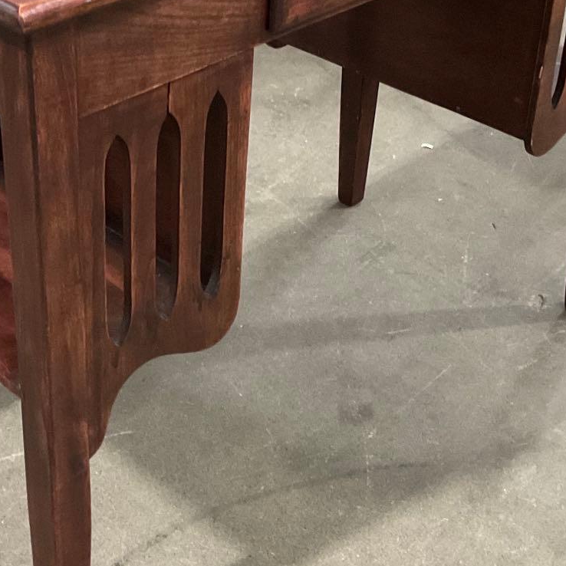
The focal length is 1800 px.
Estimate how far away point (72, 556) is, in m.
2.016
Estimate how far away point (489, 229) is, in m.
3.053
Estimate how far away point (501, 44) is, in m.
2.491
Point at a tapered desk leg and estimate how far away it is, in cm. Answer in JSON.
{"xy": [53, 347], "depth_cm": 184.5}
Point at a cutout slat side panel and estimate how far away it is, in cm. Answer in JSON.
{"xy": [169, 214], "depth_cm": 209.6}
